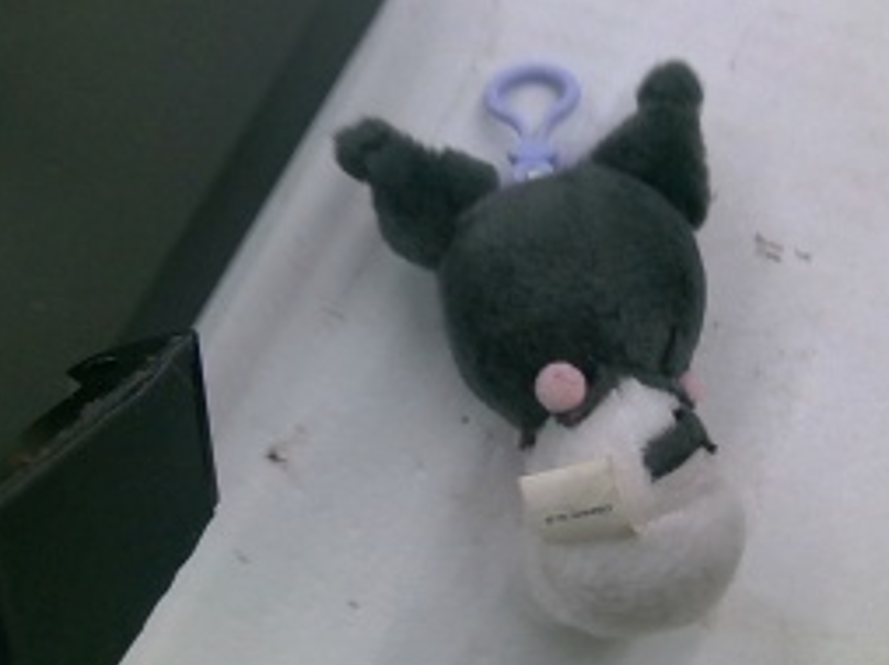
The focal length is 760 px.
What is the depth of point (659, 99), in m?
0.19
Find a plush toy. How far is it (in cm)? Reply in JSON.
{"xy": [561, 253], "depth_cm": 15.9}
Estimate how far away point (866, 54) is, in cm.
22.5
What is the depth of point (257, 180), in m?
0.21
